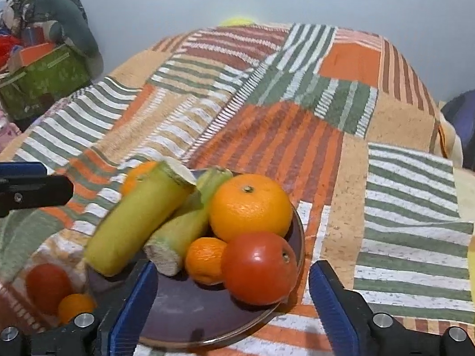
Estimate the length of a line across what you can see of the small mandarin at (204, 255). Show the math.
Actual size: about 3.5 cm
Opposite edges: (202, 283), (207, 237)
Size in pixels = sqrt((207 - 202)^2 + (283 - 237)^2) = 46 px
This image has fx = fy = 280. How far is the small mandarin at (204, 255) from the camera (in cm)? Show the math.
Distance = focal length * actual size / size in pixels = 280 * 3.5 / 46 = 21.3 cm
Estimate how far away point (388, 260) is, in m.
0.213
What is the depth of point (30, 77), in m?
1.033
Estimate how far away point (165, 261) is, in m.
0.205
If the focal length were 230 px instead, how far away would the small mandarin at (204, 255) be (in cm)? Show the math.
Distance = focal length * actual size / size in pixels = 230 * 3.5 / 46 = 17.5 cm
